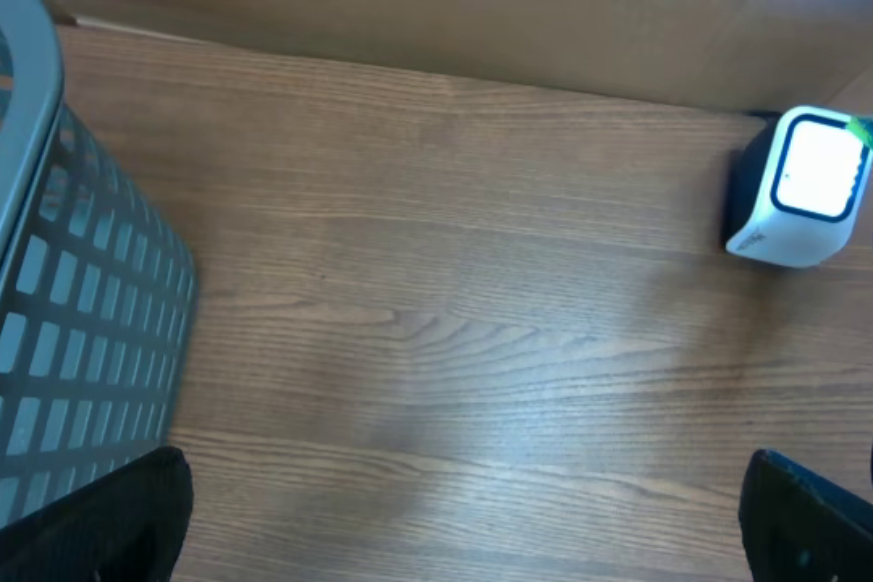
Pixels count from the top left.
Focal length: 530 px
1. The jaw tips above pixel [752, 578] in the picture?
yes
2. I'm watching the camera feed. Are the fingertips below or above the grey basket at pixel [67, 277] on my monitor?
below
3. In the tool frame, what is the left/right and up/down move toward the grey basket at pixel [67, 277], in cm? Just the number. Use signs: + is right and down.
-21, 4
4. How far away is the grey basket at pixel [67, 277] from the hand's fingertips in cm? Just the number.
28
